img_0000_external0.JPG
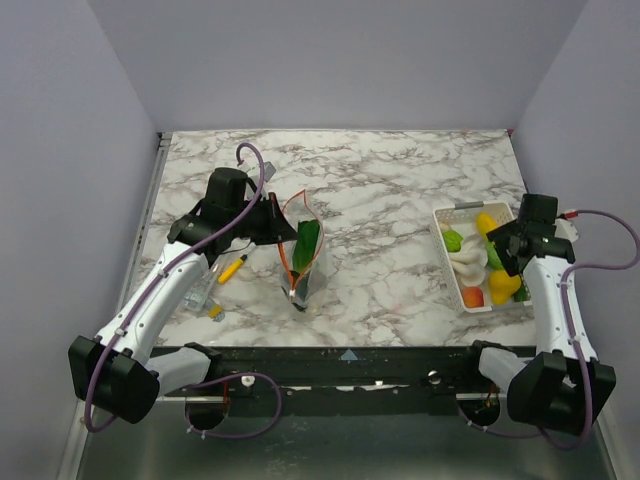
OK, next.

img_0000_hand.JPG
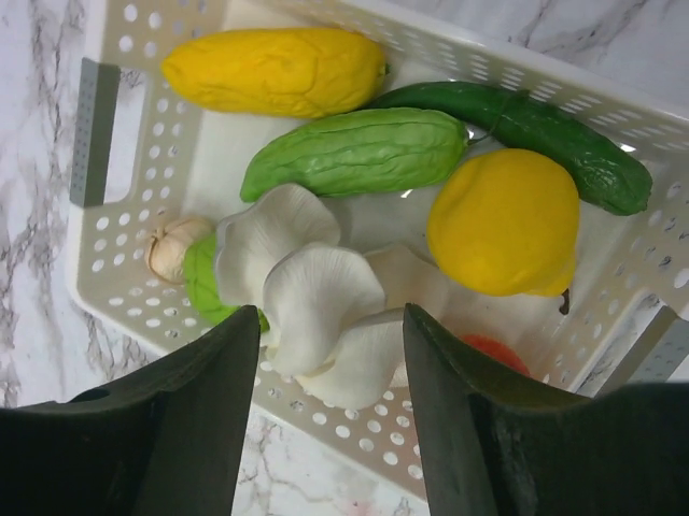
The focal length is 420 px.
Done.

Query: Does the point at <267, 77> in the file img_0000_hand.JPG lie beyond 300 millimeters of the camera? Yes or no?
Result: No.
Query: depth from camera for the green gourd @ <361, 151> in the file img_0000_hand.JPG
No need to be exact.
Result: The depth is 215 millimeters.
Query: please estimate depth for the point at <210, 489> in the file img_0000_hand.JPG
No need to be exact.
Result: Close to 95 millimeters.
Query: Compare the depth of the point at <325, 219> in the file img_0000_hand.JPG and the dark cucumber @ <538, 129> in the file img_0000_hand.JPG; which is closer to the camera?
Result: The dark cucumber @ <538, 129> in the file img_0000_hand.JPG is closer to the camera.
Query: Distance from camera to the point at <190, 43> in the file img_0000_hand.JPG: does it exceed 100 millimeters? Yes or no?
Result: Yes.
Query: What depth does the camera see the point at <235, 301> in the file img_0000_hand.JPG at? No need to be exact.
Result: Its depth is about 224 millimeters.
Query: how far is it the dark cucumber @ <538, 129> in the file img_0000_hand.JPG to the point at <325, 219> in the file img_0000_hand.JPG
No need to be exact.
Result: I'd say 115 millimeters.
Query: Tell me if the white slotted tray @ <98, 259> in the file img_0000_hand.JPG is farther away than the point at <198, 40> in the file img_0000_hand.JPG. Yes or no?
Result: Yes.
